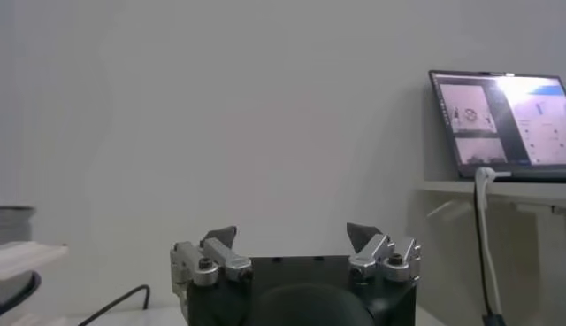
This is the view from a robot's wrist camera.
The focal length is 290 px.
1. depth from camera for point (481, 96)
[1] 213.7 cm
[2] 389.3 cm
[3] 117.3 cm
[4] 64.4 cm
[4] 64.4 cm
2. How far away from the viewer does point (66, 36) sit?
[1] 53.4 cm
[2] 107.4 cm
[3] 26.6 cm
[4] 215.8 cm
[1] 53.4 cm
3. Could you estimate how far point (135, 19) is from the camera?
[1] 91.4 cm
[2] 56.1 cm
[2] 56.1 cm
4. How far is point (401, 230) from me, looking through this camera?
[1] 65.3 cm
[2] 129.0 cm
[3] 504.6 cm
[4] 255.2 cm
[1] 65.3 cm
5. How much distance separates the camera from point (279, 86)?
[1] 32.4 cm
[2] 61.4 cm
[2] 61.4 cm
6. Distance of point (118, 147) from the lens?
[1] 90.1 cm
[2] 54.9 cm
[2] 54.9 cm
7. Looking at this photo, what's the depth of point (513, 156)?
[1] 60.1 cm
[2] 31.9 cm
[1] 60.1 cm
